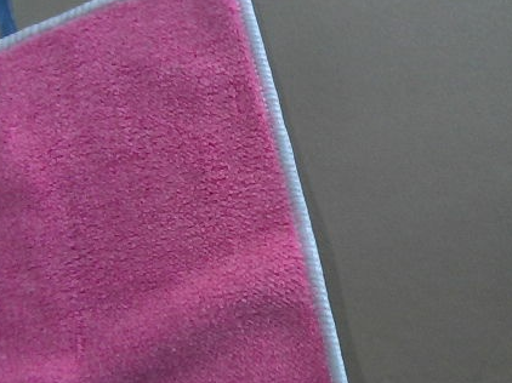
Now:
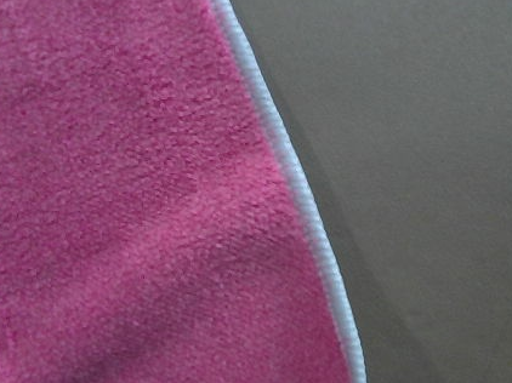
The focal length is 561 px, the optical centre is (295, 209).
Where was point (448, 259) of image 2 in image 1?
[422, 339]
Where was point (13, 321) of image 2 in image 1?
[84, 331]
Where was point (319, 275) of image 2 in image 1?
[321, 336]
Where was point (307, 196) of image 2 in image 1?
[318, 273]
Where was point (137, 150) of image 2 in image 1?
[194, 215]
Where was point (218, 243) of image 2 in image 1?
[244, 298]
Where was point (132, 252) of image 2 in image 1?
[179, 294]
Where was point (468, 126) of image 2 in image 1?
[453, 234]
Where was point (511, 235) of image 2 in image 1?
[476, 328]
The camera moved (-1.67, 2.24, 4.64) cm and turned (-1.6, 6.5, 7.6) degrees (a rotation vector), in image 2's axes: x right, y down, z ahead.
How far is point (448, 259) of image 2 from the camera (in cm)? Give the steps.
In image 1: (422, 339)
Lens distortion: small
Without the rotation = (422, 339) rotated by (1.6, -6.5, -7.6) degrees = (371, 307)
Shift in x = 371 - 448 = -77 px
Pixels from centre = 371 - 295 = 76 px
Depth = (focal length * move right - pixels from centre * move ahead) / shift = (561 * (-1.67) - 76 * 4.64) / (-77) = (-936.87 - 352.64) / (-77) = -1289.51 / (-77) = 16.7 cm
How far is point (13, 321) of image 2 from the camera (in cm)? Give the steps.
In image 1: (84, 331)
Lens distortion: small
Without the rotation = (84, 331) rotated by (1.6, -6.5, -7.6) degrees = (28, 353)
Shift in y = 353 - 321 = 32 px
Pixels from centre = 353 - 209 = 144 px
Depth = (focal length * move down - pixels from centre * move ahead) / shift = (561 * 2.24 - 144 * 4.64) / 32 = (1256.64 - 668.16) / 32 = 588.48 / 32 = 18.4 cm
